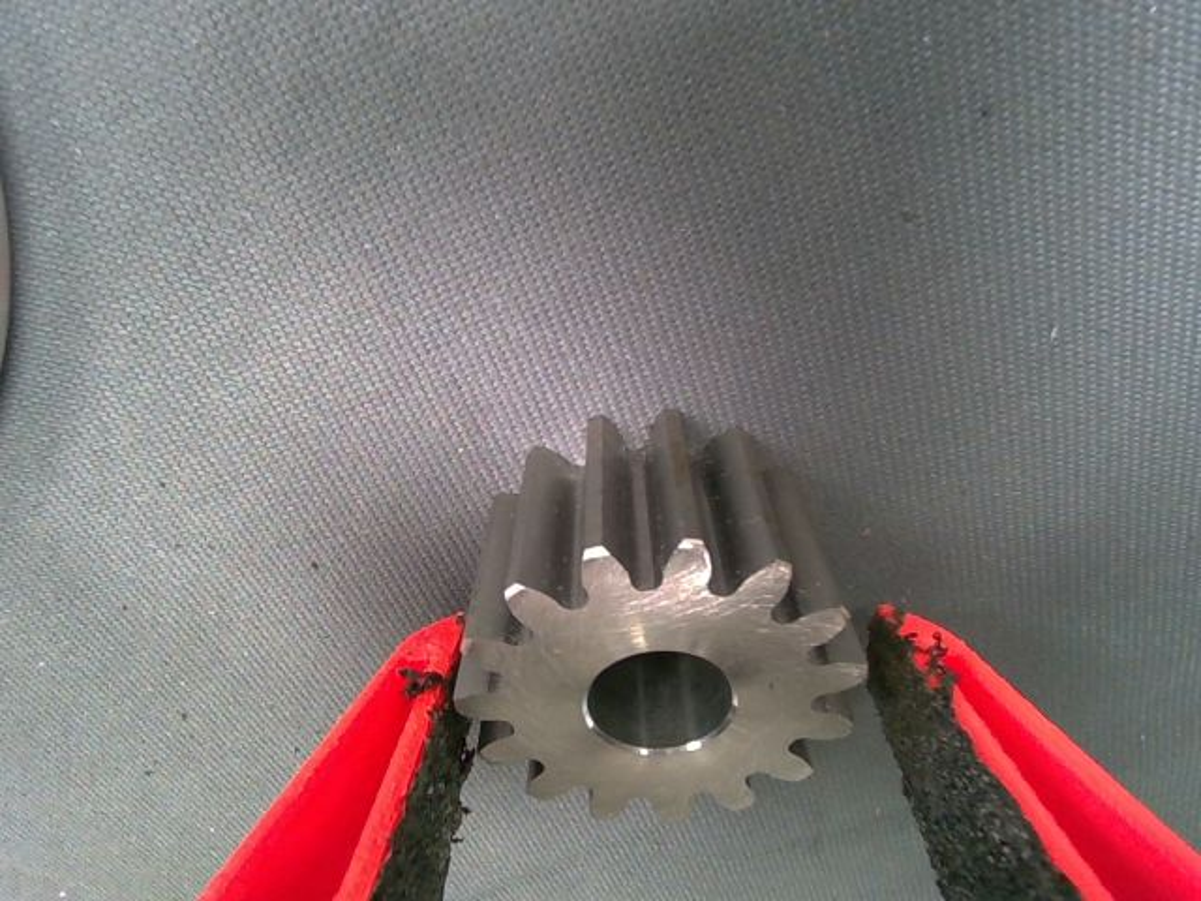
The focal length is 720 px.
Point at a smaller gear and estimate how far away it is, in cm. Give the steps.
Position in the image: (657, 639)
Opposite edges: (478, 580), (867, 663)
Apparent size = sqrt((867 - 478)^2 + (663 - 580)^2) = 398 px
Physical size ≈ 4.2 cm
Depth = focal length * physical size / apparent size = 720 * 4.2 / 398 = 7.6 cm
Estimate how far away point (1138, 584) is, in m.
0.103
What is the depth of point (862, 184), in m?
0.075
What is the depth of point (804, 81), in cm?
7.0
